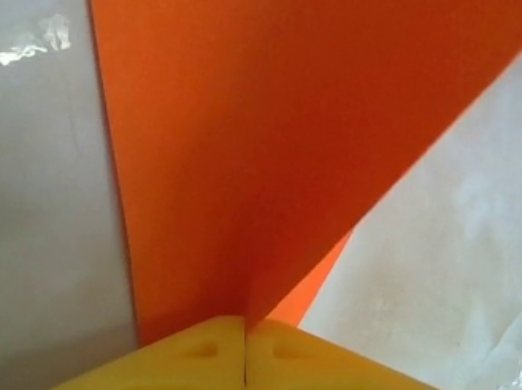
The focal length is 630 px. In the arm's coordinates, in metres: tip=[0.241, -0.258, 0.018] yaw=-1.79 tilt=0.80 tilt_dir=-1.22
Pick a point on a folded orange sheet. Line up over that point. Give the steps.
Folded orange sheet: pixel (268, 102)
Going straight down, the gripper lands at: (225, 339)
Error right in the image ≈ 0.004 m
Error up in the image ≈ 0.037 m
Image right, in the arm's axes = (cos(yaw), sin(yaw)) = (cos(-1.79), sin(-1.79)) = (-0.217, -0.976)
Image up, in the arm's axes = (-sin(yaw), cos(yaw)) = (0.976, -0.217)
Move = error right × image right + error up × image up = 0.004 × (-0.217, -0.976) + 0.037 × (0.976, -0.217) = (0.035, -0.012) m
Goal = tip + move = (0.241, -0.258) + (0.035, -0.012) = (0.276, -0.270) m
Length of the move = √(0.035² + (-0.012)²) = 0.037 m
Already lined up (within 0.02 m)? 0.037 ≥ 0.02, so no
